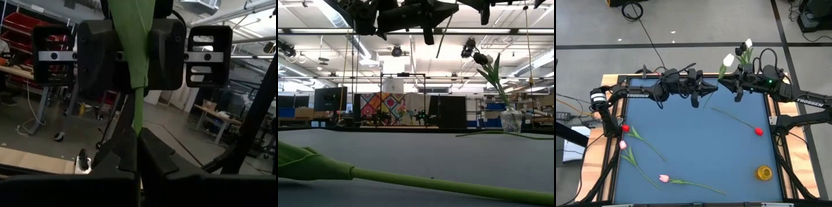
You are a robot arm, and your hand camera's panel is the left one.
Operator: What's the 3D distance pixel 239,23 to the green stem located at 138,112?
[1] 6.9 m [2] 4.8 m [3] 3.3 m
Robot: [2]
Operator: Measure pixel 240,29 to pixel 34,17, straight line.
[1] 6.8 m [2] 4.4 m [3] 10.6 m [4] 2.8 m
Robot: [2]
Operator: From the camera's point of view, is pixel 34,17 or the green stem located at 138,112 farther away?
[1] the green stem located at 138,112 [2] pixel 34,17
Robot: [2]
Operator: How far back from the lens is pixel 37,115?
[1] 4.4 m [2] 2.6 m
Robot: [2]
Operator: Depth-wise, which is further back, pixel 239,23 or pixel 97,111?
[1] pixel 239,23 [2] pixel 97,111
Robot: [1]
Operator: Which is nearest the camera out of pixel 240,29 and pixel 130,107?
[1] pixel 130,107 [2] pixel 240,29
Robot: [1]
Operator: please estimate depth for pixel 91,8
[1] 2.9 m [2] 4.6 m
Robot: [2]
